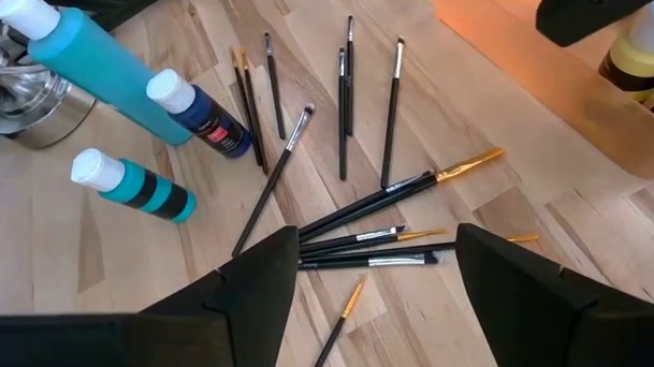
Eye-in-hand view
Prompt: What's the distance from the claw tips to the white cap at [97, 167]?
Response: It's 23.3 cm.

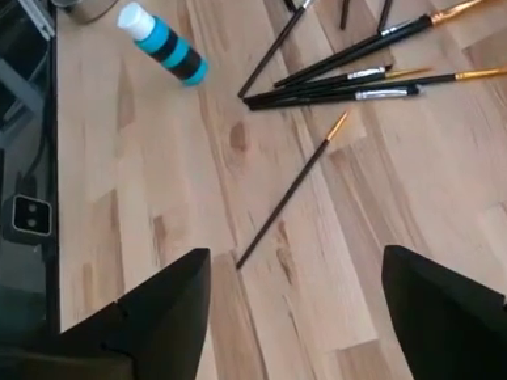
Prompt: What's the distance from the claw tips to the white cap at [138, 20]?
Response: It's 33.5 cm.

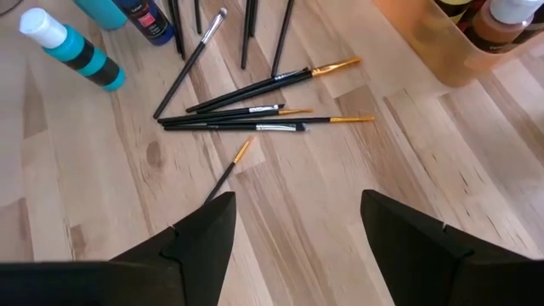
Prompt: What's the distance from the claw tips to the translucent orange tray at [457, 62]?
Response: It's 21.3 cm.

